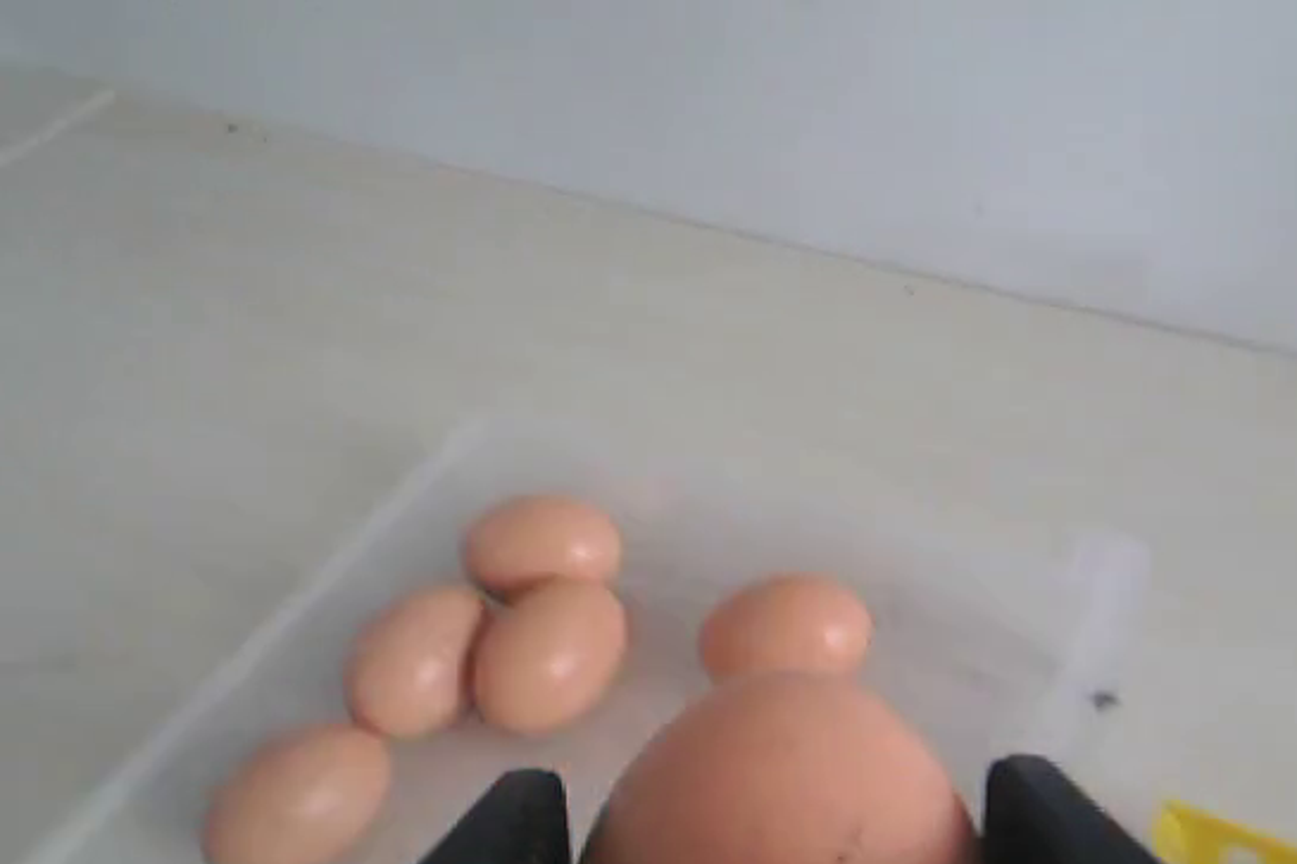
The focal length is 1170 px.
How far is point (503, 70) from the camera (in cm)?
59.6
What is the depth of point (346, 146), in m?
0.699
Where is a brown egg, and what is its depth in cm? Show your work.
Position in the image: (303, 798)
Edges: (267, 744), (326, 862)
Apparent span = √((326 − 267)² + (862 − 744)²) = 132 px
True span ≈ 3.9 cm
Depth = focal length × true span ÷ apparent span = 1170 × 3.9 ÷ 132 = 34.6 cm
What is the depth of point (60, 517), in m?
0.507
